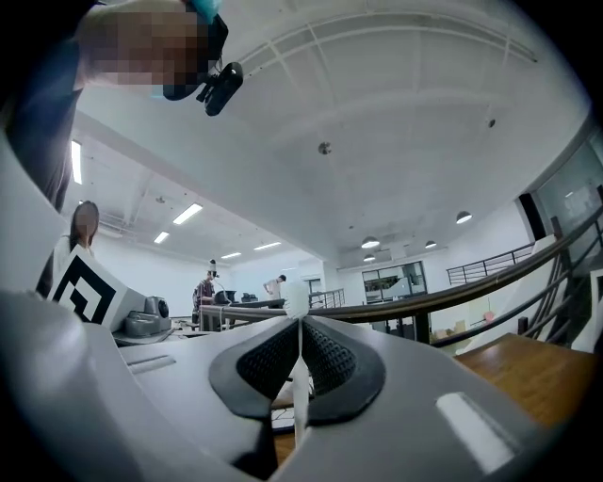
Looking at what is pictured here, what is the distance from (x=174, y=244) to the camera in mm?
4600

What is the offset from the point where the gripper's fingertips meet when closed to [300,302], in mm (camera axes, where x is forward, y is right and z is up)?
(-8, 6, 10)

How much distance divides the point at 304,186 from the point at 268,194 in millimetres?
1274

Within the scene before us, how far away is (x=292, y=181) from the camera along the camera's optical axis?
290.3 cm

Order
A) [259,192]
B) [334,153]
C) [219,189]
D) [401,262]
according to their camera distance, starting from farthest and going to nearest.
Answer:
[401,262]
[334,153]
[259,192]
[219,189]

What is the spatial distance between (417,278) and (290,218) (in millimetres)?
6229

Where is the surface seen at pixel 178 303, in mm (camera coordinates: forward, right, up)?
(4091, -4608, -2277)

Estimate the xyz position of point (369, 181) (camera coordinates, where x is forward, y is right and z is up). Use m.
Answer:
(3.081, 1.636, 1.486)

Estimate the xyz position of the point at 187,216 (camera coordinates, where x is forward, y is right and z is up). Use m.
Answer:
(2.588, -2.475, 0.563)

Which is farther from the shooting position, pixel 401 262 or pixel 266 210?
pixel 401 262

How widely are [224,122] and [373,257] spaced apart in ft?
21.49

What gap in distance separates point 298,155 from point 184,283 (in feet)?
19.38

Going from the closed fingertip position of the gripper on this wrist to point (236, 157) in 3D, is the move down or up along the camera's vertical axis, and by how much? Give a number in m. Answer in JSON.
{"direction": "up", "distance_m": 1.188}

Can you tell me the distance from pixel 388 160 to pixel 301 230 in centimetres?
248.1

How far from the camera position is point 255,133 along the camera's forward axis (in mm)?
1930

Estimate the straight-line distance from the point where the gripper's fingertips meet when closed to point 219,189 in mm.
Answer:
1754

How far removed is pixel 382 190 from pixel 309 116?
8.649 feet

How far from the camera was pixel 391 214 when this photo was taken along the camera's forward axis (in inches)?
167.31

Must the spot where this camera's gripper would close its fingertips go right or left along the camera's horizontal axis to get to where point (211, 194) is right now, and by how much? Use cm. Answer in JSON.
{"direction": "left", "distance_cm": 100.4}

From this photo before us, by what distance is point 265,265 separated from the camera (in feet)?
18.55

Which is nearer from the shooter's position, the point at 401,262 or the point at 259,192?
the point at 259,192

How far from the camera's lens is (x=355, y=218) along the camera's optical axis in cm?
447.4

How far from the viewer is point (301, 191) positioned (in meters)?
3.29

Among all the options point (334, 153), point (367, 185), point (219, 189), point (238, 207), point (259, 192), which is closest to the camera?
point (219, 189)

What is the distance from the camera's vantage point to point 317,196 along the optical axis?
3.53 meters

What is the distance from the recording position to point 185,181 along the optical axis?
3.689 ft

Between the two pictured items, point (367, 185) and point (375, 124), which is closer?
point (375, 124)
